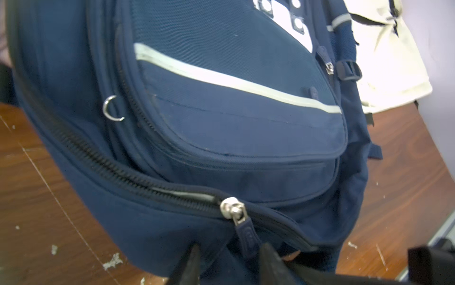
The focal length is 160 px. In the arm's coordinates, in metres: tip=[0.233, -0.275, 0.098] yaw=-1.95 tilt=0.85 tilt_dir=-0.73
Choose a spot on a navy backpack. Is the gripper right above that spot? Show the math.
Navy backpack: at (192, 106)
Going straight down, the gripper lands at: (226, 236)
Offset right in the picture ≈ -0.027 m
Offset up in the picture ≈ 0.071 m
Picture right, in the arm's axes = (cos(yaw), sin(yaw)) = (cos(-1.95), sin(-1.95)) = (-0.370, -0.929)
Picture up, in the arm's axes = (-sin(yaw), cos(yaw)) = (0.929, -0.370)
Move = offset right * picture right + offset up * picture up = -0.027 * (-0.370, -0.929) + 0.071 * (0.929, -0.370) = (0.076, -0.001) m
New position = tip + move = (0.233, -0.275) + (0.076, -0.001) = (0.309, -0.276) m
Distance to move = sqrt(0.076^2 + (-0.001)^2) = 0.076 m
Lined up (within 0.02 m)? 0.076 >= 0.02, so no
